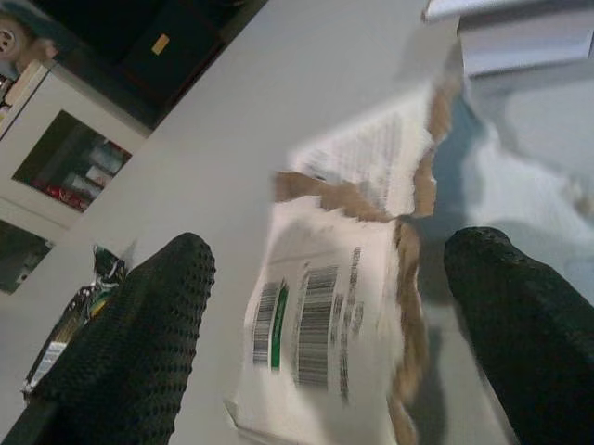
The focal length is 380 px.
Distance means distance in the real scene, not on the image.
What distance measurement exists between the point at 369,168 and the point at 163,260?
0.085m

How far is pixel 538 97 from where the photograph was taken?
0.459 feet

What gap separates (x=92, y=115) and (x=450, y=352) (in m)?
1.042

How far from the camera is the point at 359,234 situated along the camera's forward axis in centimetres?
12.1

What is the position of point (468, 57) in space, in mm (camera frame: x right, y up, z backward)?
(67, 66, -149)

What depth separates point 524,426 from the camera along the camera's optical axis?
70 millimetres

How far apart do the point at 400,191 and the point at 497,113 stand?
0.059m

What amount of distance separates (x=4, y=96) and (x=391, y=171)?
1.264 m

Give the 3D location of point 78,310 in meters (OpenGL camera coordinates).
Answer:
(-0.174, -0.068, -0.294)

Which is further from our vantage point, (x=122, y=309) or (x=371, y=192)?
(x=371, y=192)

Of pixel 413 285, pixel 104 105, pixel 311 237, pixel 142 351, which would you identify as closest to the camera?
pixel 142 351

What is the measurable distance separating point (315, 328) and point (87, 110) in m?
1.010

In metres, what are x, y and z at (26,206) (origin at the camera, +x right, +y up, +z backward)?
(-0.754, 0.046, -1.032)

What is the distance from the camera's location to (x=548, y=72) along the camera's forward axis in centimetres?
14.3

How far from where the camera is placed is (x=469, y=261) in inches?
3.49

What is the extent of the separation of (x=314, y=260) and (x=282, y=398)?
0.047 metres

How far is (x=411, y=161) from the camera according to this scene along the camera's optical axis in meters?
0.130

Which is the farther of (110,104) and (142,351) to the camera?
(110,104)

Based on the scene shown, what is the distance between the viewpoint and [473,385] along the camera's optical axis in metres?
0.100

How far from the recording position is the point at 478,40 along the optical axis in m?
0.143

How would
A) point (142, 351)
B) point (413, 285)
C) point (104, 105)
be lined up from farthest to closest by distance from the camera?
1. point (104, 105)
2. point (413, 285)
3. point (142, 351)

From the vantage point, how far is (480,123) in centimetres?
15.1

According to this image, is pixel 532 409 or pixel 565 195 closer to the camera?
pixel 532 409
